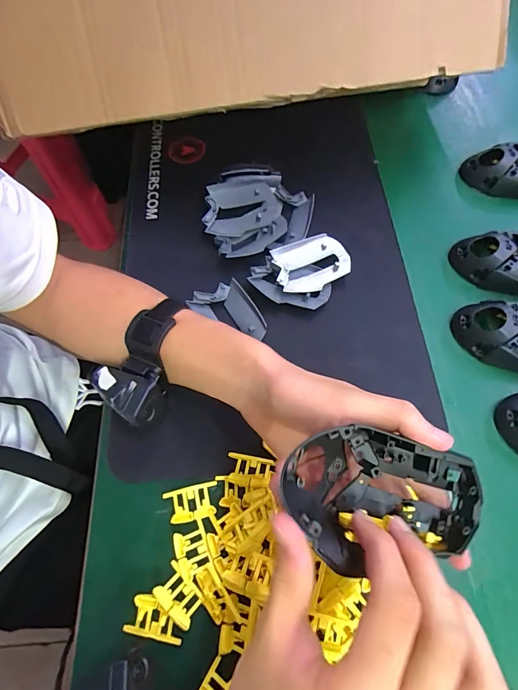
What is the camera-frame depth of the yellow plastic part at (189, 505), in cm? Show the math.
Edge pixels: (162, 497), (216, 485)
Physical size across the line of sight ≈ 4.6 cm
Size in pixels = √((216 - 162)² + (497 - 485)²) = 55 px
Focal length ≈ 360 px
Distance from the camera = focal length × physical size / size in pixels = 360 × 4.6 / 55 = 30.1 cm
